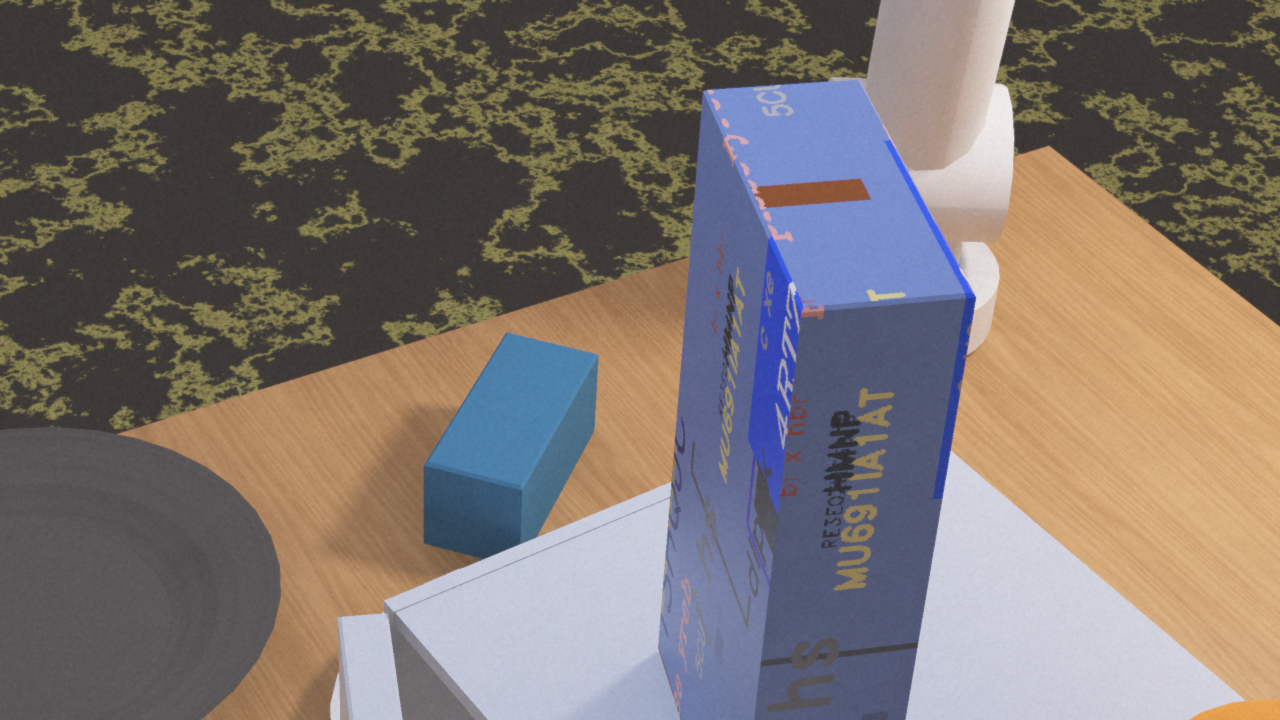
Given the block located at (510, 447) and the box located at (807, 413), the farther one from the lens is the block.
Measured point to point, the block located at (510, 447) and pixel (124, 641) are eighteen centimetres apart.
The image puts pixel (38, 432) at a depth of one hundred thirteen centimetres.
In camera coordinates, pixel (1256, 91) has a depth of two hundred ninety centimetres.
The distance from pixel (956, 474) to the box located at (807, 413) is twenty-four centimetres.
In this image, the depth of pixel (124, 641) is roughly one hundred five centimetres.
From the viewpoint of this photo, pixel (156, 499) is one hundred eleven centimetres away.
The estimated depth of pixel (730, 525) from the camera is sixty-one centimetres.
